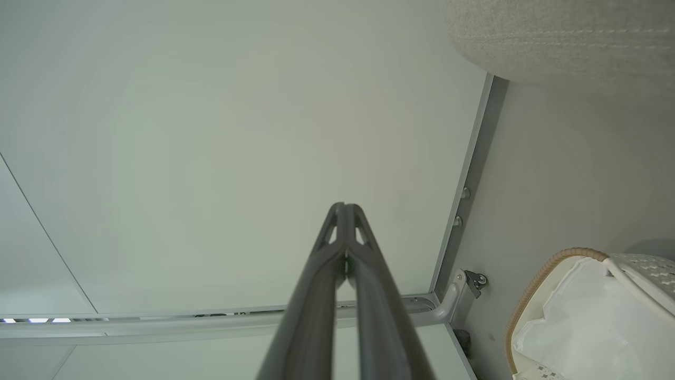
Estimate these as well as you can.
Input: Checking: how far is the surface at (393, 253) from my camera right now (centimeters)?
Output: Approx. 82.9 cm.
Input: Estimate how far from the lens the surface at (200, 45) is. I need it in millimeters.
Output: Approx. 513 mm.
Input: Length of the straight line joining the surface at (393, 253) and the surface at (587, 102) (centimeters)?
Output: Approx. 59.2 cm.
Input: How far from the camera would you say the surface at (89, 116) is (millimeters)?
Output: Approx. 537 mm.
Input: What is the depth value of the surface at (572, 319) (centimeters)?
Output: Approx. 39.5 cm.
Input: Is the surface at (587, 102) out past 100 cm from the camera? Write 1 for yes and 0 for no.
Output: 0
